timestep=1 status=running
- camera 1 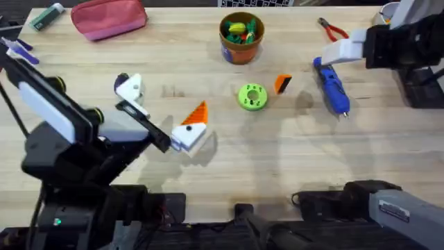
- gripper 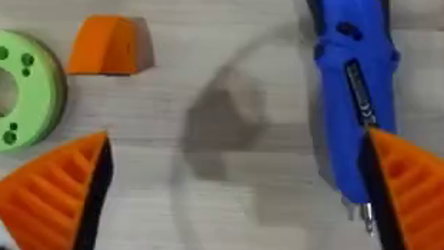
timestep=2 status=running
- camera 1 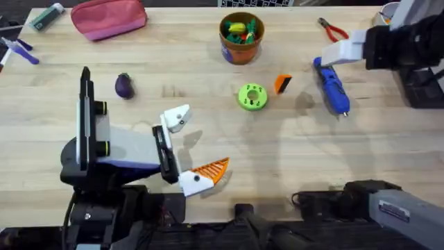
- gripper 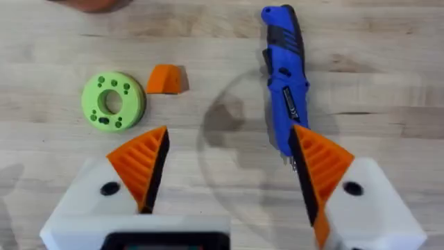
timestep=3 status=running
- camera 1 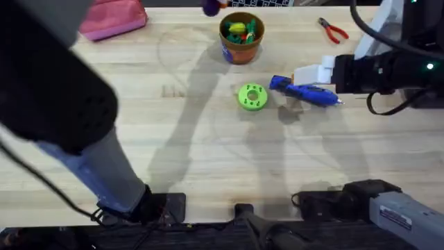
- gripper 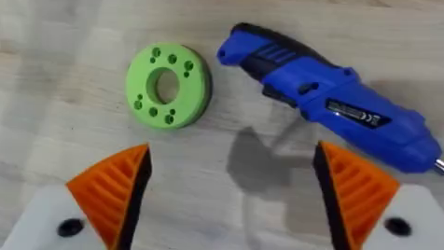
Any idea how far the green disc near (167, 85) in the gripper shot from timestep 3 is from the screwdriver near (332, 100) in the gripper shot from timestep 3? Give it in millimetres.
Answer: 175 mm.
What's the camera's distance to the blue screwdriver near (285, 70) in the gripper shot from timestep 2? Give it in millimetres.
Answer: 331 mm.
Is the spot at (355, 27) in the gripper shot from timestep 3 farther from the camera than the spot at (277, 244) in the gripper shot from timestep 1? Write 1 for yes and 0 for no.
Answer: 0
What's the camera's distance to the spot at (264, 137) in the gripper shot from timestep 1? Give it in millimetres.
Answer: 383 mm.
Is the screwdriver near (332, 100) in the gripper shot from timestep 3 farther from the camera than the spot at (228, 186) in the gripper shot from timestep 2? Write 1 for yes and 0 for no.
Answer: 0
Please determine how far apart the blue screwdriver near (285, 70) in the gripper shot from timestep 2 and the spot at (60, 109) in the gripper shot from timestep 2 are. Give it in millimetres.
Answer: 346 mm.
